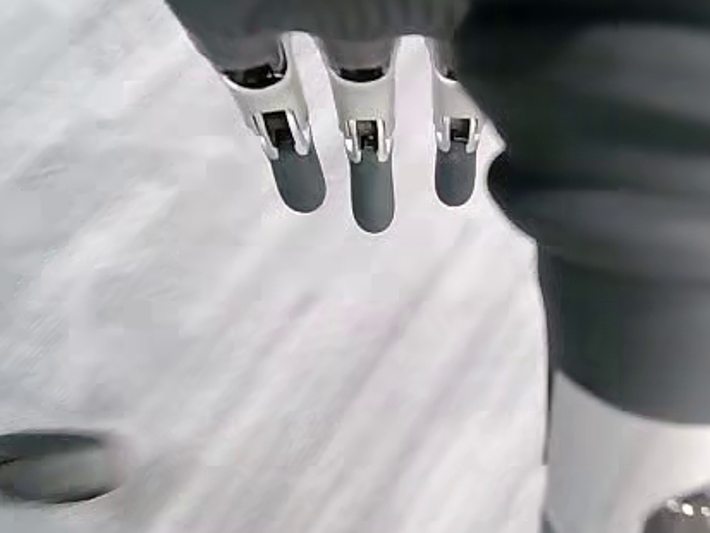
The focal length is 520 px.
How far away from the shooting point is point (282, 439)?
0.55 meters

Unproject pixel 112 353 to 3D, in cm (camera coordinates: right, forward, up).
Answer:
(-22.3, 51.1, -8.2)

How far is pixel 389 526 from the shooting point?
585 millimetres

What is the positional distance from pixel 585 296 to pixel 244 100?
0.350 ft

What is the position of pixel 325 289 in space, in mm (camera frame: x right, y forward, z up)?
(-31, 576, -26)

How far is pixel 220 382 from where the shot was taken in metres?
0.54

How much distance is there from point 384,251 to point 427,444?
0.772 feet

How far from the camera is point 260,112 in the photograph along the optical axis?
0.460ft

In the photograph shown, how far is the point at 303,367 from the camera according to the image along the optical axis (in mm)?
563

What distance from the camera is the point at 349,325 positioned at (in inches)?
22.93

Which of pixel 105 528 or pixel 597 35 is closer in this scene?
pixel 597 35

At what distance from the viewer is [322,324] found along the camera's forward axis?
572 mm

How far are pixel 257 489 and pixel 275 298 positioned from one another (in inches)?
7.75

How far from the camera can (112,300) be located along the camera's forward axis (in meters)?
0.52

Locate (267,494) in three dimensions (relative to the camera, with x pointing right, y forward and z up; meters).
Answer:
(-0.090, 0.543, -0.237)

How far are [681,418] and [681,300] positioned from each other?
1.5cm

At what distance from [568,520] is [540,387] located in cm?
65.3

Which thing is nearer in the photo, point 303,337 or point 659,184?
point 659,184

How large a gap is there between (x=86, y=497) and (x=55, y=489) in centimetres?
2.6

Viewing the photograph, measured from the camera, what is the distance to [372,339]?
59.0 centimetres

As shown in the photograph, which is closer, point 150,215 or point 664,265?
point 664,265
